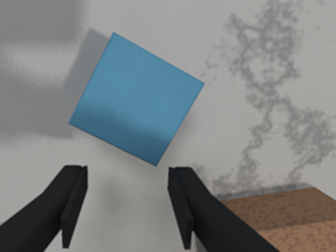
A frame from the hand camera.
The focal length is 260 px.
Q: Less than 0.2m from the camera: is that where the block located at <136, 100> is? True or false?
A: True
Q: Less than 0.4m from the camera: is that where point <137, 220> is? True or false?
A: True
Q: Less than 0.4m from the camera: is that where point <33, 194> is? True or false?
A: True
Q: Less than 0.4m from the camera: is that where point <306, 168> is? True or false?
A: True
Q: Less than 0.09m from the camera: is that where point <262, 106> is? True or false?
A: False
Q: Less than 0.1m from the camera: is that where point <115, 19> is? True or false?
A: False
